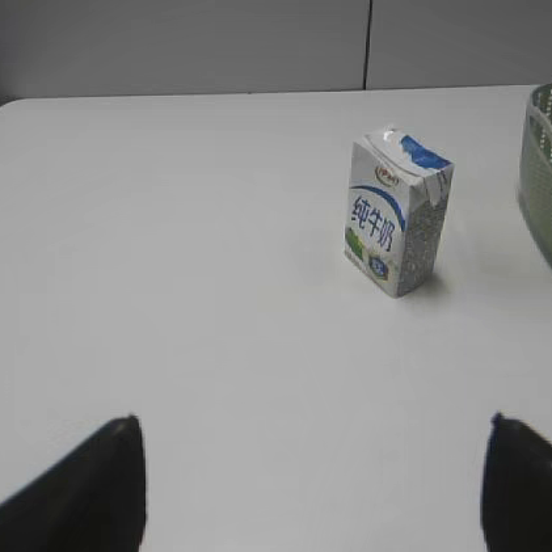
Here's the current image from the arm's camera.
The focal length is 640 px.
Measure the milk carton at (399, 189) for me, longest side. approximately 0.113m
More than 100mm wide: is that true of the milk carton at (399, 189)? no
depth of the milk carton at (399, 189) approximately 0.432m
